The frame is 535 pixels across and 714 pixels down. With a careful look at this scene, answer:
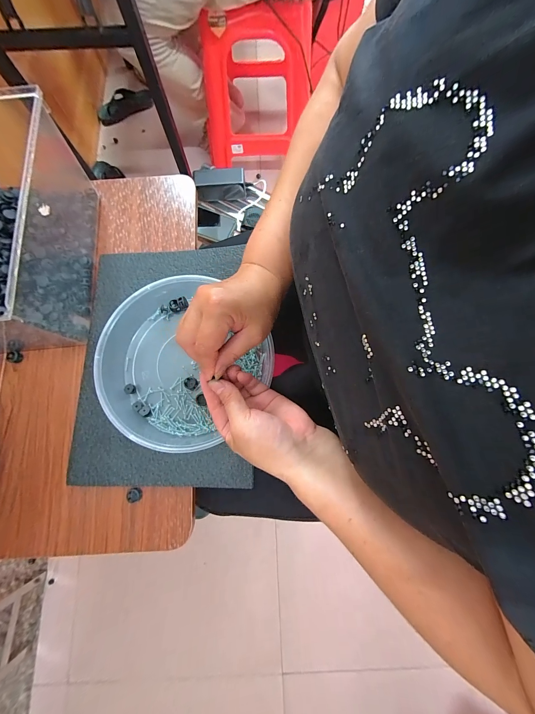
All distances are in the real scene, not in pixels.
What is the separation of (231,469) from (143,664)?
0.904m

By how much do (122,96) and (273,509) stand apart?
6.055ft

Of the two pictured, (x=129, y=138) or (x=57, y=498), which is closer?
(x=57, y=498)

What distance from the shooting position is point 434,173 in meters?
0.125

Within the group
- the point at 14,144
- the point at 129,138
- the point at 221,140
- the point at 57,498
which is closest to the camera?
the point at 57,498

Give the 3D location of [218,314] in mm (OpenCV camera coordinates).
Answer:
(-42, -36, 232)

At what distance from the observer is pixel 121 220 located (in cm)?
46.6

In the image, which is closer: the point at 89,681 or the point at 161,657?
the point at 161,657

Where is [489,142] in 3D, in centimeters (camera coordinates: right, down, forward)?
(9.4, -9.1, 11.4)

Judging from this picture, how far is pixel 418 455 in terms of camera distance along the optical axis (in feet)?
0.437

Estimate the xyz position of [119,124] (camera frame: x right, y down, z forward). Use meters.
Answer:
(-0.685, -1.078, 1.256)

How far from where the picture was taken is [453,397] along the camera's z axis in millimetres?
120

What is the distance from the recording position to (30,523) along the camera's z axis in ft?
1.254

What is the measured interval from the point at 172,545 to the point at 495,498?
37.6 centimetres

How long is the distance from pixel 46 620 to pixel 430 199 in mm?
1527

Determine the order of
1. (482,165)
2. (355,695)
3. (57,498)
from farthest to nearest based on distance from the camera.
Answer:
1. (355,695)
2. (57,498)
3. (482,165)

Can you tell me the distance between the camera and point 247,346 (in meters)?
0.261

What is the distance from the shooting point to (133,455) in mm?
373

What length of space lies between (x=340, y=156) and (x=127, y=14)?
100.4 cm

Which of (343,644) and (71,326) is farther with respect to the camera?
(343,644)

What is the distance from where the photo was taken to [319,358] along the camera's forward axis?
7.75 inches

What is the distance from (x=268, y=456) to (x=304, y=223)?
0.626 feet

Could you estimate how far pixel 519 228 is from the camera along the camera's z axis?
0.379ft
